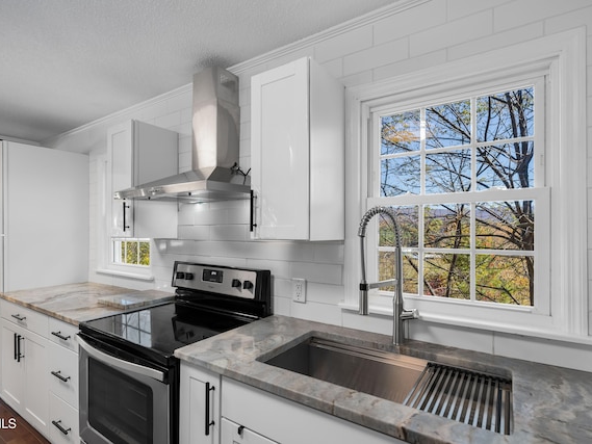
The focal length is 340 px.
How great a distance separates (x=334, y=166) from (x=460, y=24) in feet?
2.62

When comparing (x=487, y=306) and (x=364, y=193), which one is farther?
(x=364, y=193)

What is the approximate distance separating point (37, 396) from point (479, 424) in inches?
106

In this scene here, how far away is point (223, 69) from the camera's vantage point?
212cm

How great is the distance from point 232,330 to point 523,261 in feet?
4.43

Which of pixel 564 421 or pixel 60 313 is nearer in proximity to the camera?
pixel 564 421

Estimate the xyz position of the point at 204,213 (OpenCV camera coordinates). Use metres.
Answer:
(-0.65, -0.06, 2.39)

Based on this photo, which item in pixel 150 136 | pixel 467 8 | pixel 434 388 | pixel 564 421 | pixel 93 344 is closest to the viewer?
pixel 564 421

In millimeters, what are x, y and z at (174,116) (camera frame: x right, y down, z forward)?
(-945, -816, 2605)

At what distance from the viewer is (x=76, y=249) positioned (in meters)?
3.27

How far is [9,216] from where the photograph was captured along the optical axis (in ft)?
9.20

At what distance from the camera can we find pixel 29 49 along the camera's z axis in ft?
6.35

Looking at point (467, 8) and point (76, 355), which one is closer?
point (467, 8)

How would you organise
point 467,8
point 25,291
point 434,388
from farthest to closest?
point 25,291
point 467,8
point 434,388

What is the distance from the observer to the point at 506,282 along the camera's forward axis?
4.67 feet

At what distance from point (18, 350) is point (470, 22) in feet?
11.4

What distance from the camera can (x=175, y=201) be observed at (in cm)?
238

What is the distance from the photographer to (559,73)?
1250 millimetres

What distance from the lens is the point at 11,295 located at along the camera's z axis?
2.63 m

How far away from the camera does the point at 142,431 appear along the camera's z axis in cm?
148

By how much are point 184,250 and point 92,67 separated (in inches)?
53.2

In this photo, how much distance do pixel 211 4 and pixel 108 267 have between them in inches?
103

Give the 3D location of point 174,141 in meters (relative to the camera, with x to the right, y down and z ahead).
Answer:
(-0.92, -0.61, 2.54)
